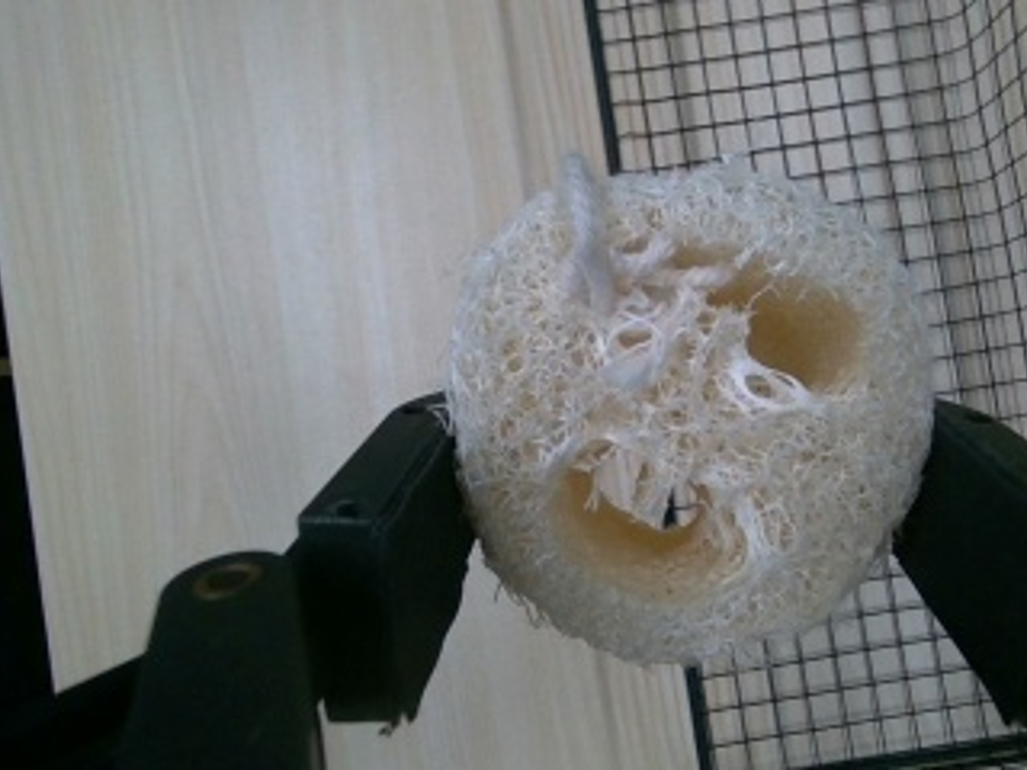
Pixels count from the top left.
Which side should I shove the loofah sponge from, left or right, so it slides out of the frame across the closer side edge? Left
If this photo were rotated 90 degrees clockwise, would the loofah sponge end up nearer the bottom or top? Bottom
